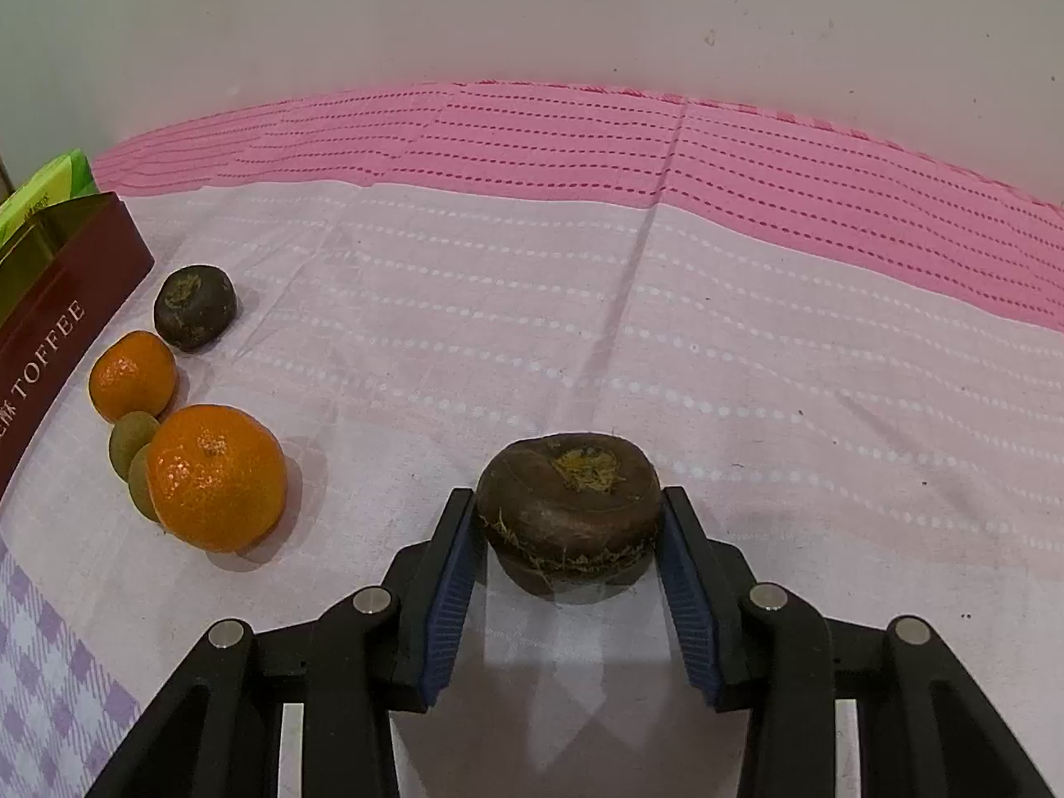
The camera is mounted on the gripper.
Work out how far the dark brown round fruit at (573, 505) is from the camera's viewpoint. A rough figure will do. 10 cm
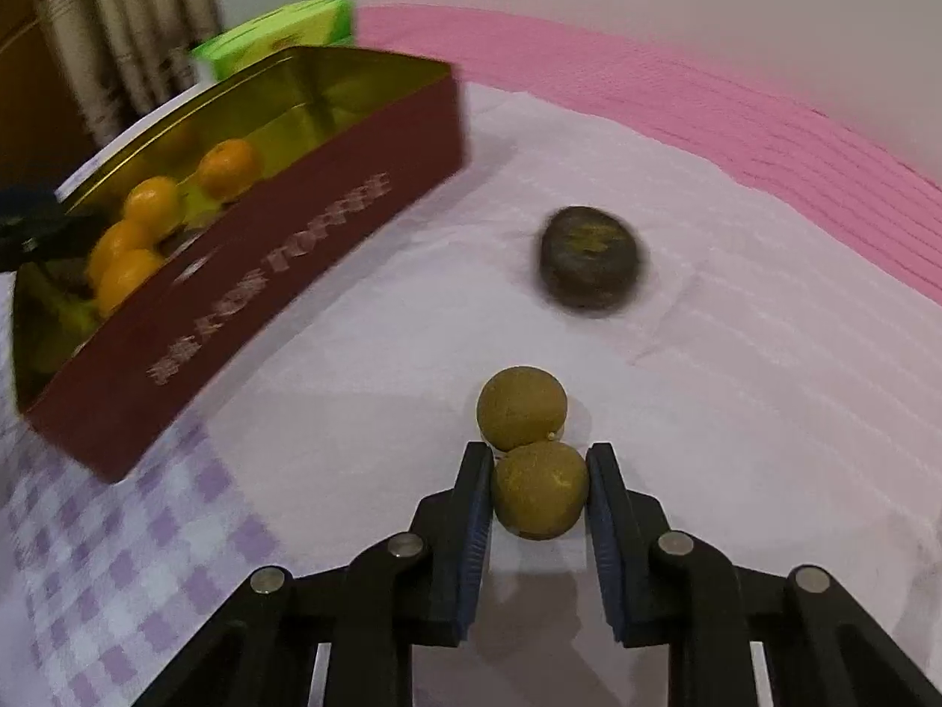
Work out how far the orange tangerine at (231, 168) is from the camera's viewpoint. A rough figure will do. 19 cm
